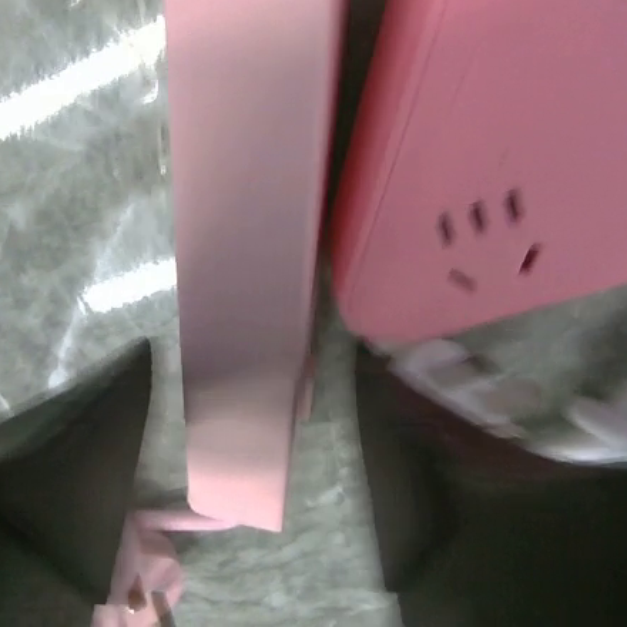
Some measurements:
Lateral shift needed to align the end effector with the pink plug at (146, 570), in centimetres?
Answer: 4.4 centimetres left.
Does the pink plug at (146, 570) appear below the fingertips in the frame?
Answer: Yes.
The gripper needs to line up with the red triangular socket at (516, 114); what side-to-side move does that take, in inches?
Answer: 1.8 inches right.
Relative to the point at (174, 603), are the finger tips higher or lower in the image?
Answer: Higher.
